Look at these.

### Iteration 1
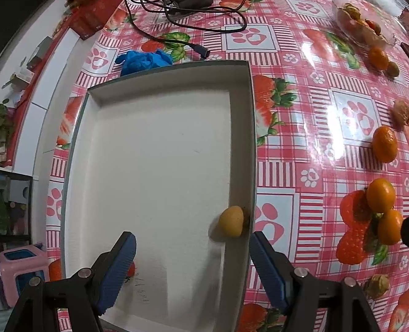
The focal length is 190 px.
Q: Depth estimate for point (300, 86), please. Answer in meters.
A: 0.199
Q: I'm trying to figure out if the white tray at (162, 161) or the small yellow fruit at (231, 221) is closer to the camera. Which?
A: small yellow fruit
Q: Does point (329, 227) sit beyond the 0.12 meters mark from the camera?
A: Yes
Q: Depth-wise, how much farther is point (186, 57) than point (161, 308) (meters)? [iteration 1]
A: 0.078
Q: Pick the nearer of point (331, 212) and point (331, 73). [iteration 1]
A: point (331, 212)

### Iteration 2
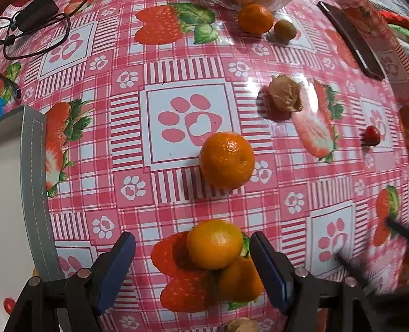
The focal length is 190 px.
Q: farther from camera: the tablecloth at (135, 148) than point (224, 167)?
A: Yes
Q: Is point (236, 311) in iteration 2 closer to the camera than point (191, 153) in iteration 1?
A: Yes

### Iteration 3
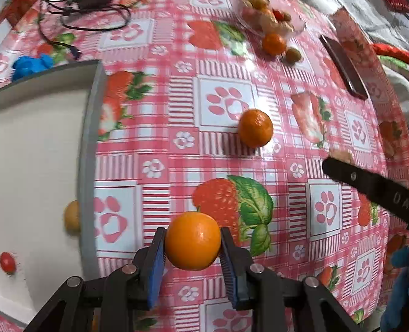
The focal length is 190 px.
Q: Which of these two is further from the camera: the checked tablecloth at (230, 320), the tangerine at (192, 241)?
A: checked tablecloth
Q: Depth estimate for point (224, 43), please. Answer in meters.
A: 0.226
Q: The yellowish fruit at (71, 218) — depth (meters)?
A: 0.126

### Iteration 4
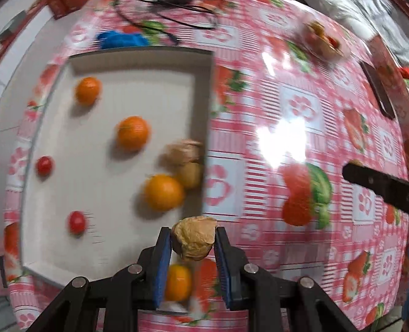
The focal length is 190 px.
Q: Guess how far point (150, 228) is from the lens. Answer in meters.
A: 0.181
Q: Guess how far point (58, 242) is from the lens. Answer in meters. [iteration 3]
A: 0.136
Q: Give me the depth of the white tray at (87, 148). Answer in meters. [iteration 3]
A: 0.137
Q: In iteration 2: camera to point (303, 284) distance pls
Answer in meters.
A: 0.061
